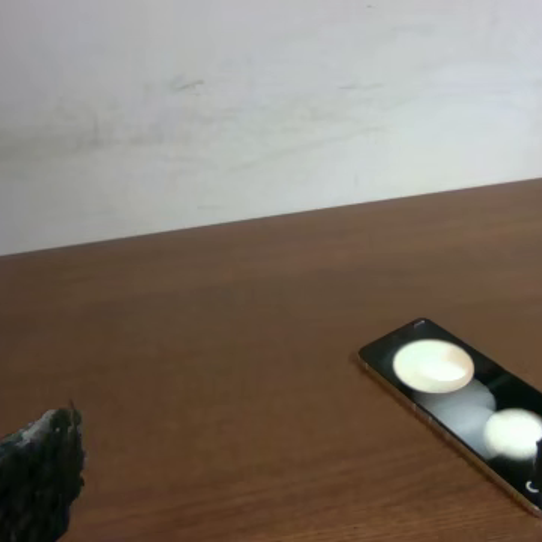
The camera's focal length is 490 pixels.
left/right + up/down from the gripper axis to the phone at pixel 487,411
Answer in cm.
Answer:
Right 10.8 centimetres; down 14.6 centimetres.
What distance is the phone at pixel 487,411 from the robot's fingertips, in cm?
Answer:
Approximately 24.9 centimetres.
